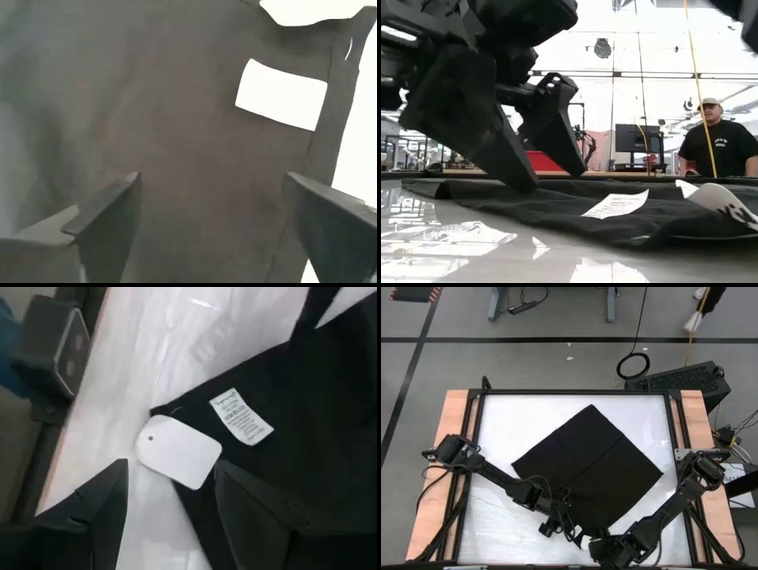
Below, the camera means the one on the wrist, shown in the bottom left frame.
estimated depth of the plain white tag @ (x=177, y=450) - 18.8 cm
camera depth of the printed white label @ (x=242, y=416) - 19.9 cm
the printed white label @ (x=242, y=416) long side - 4.6 cm
